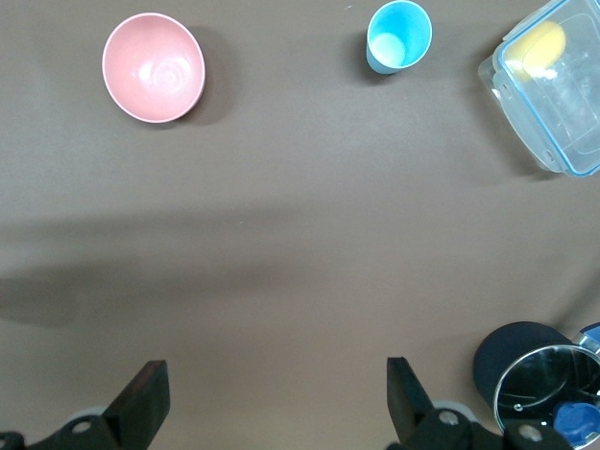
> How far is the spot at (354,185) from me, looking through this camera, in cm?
55.1 cm
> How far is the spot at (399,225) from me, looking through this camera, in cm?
56.0 cm
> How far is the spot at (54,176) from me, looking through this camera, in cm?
56.3 cm
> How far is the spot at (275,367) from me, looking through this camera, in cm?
60.7 cm
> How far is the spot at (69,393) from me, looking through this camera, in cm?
62.8 cm
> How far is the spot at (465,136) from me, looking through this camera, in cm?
53.4 cm
